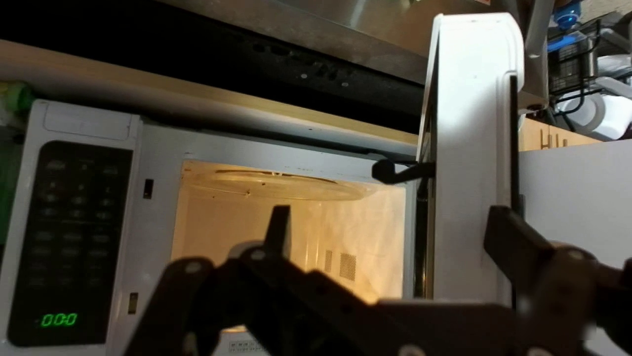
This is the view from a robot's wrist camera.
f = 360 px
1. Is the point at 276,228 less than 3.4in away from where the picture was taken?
no
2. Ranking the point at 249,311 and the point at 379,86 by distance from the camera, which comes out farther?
The point at 379,86 is farther.
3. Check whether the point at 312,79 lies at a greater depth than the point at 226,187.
no
